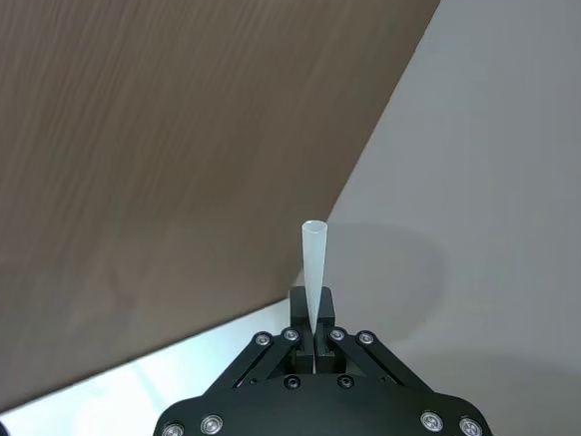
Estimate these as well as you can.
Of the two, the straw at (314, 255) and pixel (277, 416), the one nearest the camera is pixel (277, 416).
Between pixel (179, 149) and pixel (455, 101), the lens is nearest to pixel (179, 149).
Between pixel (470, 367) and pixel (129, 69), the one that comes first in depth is pixel (129, 69).
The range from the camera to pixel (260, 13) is 12.4 in.
